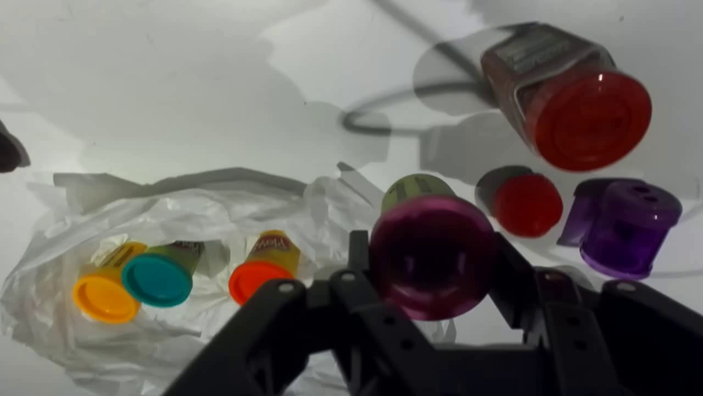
Based on the image, is the teal-lidded cup at (x=157, y=273) more than 2 cm across?
yep

From the white plastic bag at (x=123, y=359), in which camera directions and by how much does the teal-lidded cup at (x=157, y=273) lie? Left/right, up/down, forward/back please. A rough figure will do.
right 5 cm / up 8 cm / back 5 cm

Work out the camera-relative left/right, up/down and forward/back move that takes the yellow-orange cup at (x=103, y=300) to the spot where the white plastic bag at (x=123, y=359) is. A rough figure will do.
right 0 cm / down 6 cm / forward 3 cm

